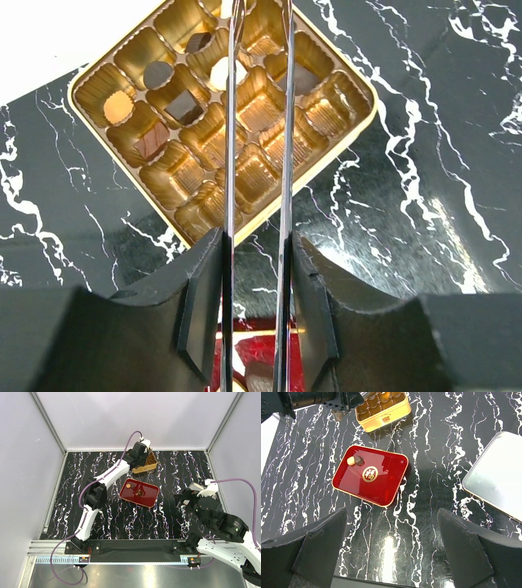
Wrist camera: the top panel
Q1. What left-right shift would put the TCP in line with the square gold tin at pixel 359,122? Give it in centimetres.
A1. Right: 7.8 centimetres

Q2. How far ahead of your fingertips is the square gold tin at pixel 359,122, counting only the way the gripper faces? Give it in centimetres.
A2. 12.9 centimetres

